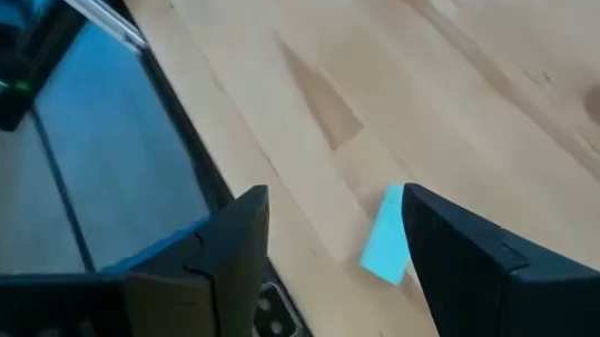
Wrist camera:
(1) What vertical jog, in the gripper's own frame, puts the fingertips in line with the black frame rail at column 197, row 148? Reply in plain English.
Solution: It's 0.080 meters down in the gripper's frame.
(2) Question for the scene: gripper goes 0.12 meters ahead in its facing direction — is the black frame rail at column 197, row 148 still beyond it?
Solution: Yes.
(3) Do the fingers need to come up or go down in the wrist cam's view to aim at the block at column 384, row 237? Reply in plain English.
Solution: Camera frame says down.
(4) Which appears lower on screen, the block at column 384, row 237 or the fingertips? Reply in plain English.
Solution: The block at column 384, row 237 is lower in the photo.
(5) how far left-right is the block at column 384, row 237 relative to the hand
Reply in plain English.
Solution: Close to 0.043 meters right.
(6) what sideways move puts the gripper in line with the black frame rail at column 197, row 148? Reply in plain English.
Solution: 0.118 meters left, more or less.
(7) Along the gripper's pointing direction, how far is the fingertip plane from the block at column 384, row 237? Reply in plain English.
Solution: Looks like 0.112 meters.
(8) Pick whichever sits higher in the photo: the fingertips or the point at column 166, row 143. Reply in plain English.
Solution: The point at column 166, row 143 is higher in the photo.
